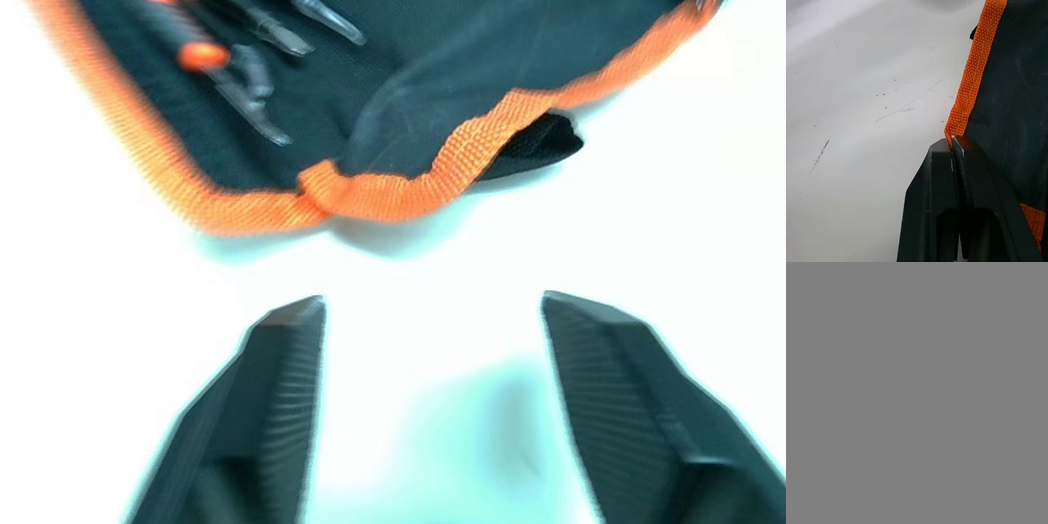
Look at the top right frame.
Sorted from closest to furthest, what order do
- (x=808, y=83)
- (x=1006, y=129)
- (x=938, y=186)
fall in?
(x=938, y=186), (x=1006, y=129), (x=808, y=83)

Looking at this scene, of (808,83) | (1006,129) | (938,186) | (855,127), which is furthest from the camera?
(808,83)

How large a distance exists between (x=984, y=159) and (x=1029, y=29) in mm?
83

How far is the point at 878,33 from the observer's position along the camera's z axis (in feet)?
0.567

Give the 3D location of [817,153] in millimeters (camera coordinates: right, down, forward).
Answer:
(-58, 13, 129)

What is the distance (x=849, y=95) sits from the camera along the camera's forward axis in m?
0.146

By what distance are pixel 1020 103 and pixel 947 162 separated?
5.3 centimetres

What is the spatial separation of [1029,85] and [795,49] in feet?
0.653

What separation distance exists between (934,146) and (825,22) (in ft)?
0.623

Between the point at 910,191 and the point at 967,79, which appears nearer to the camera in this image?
the point at 910,191

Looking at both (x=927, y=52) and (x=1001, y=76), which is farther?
(x=927, y=52)

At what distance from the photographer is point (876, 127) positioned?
124 mm

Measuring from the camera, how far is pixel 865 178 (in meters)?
0.110

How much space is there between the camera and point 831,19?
0.209 meters

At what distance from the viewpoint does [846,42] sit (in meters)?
0.181

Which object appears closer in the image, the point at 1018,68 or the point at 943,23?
the point at 1018,68

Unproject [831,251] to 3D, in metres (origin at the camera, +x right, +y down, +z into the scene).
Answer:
(-0.038, 0.054, 0.098)

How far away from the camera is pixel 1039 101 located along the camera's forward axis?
0.094 metres

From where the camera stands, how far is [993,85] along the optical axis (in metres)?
0.106

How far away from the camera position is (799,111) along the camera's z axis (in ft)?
0.504

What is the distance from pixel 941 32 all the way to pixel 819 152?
112 mm

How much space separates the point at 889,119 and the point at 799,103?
0.077 m

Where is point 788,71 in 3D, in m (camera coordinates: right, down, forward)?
(-0.107, -0.049, 0.184)
